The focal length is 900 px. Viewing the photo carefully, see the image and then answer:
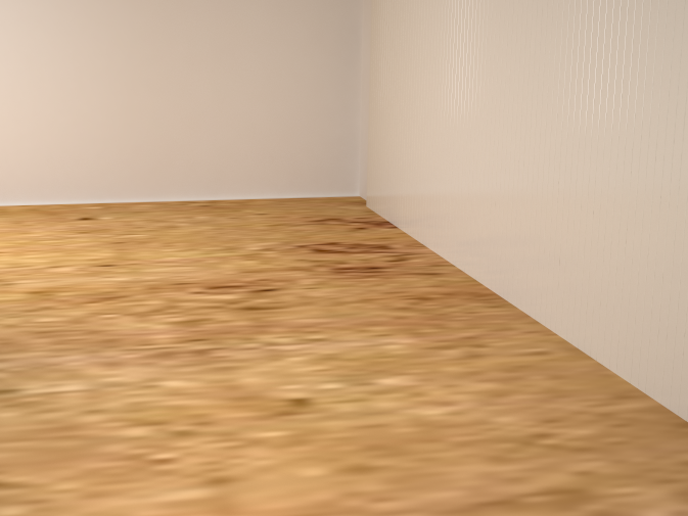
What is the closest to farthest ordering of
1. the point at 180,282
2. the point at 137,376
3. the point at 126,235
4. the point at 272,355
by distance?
the point at 137,376 → the point at 272,355 → the point at 180,282 → the point at 126,235

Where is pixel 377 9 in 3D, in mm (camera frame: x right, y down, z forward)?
(255, -1850, 6637)

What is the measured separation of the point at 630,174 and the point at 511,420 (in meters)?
1.09

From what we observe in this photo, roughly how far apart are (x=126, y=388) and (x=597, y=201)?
2087 millimetres

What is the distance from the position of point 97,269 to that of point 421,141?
222 cm

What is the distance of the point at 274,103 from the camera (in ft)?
23.8

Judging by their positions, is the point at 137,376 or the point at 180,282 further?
the point at 180,282

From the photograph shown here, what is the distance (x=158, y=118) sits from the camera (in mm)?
7026

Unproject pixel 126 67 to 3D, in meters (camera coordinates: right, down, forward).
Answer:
(-1.70, -1.48, 6.86)

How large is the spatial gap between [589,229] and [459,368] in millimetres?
827

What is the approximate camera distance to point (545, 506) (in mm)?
2793

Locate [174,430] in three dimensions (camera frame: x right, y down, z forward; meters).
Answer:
(-0.59, 0.60, 3.17)

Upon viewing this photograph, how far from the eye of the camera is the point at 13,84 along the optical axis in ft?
21.9

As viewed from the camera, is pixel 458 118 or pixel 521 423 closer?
pixel 521 423

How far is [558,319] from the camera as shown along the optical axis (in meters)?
4.28

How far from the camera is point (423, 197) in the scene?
591 cm

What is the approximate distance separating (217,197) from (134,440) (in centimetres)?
438

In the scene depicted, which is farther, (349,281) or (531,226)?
(349,281)

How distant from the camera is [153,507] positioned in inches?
106

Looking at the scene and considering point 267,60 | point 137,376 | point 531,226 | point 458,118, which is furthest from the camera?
point 267,60

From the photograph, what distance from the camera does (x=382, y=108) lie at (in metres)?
6.64

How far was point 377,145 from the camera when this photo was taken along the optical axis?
6.81 meters

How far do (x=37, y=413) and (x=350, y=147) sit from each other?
15.2 ft
